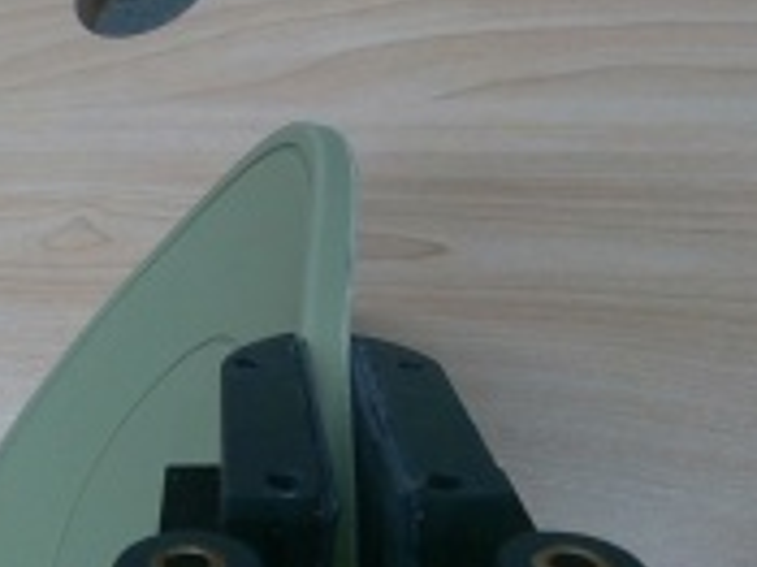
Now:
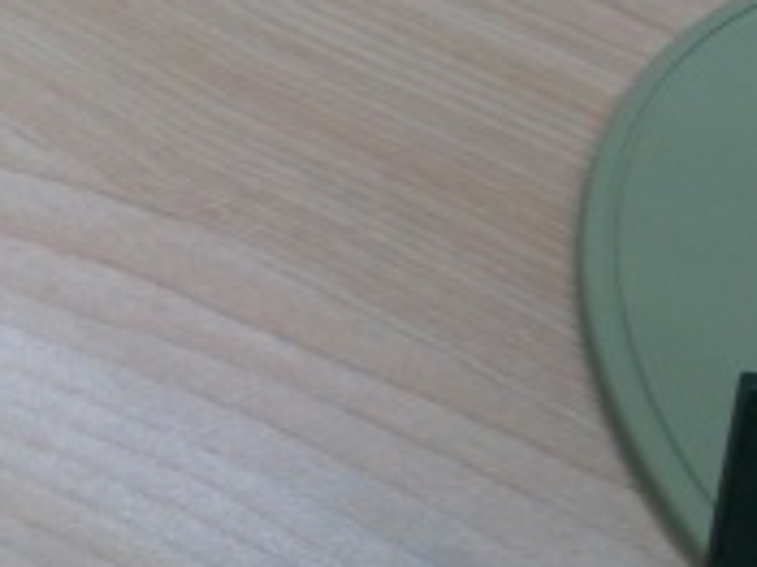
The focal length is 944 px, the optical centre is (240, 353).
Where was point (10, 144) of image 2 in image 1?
out of view
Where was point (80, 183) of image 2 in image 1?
out of view
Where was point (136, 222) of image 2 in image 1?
out of view
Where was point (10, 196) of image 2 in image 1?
out of view
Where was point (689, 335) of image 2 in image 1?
out of view
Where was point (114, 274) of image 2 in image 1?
out of view
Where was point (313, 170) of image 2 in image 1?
out of view
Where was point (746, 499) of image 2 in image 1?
on the gripper
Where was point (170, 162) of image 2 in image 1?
out of view
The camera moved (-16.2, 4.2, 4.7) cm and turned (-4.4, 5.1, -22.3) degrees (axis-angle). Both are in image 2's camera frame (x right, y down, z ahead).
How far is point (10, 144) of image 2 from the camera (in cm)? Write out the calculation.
Same point in image 1: out of view, so can't triangulate
Depth by eye ~ 18.0 cm
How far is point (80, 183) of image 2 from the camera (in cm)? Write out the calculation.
Same point in image 1: out of view, so can't triangulate
Depth by eye ~ 17.4 cm
